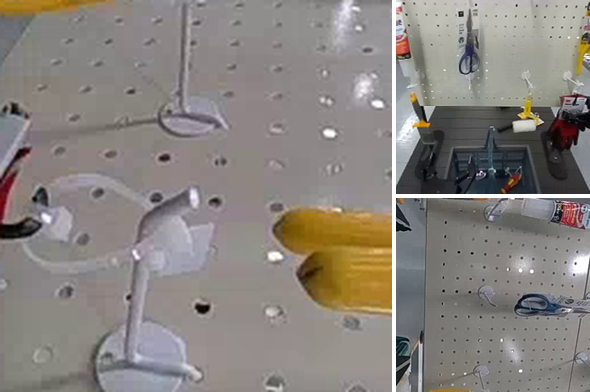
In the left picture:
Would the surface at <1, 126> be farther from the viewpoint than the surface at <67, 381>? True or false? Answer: False.
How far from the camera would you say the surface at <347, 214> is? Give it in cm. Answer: Close to 13 centimeters.
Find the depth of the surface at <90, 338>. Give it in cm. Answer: It's roughly 19 centimeters from the lens.
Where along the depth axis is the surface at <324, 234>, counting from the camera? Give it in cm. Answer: It's about 12 centimeters away.
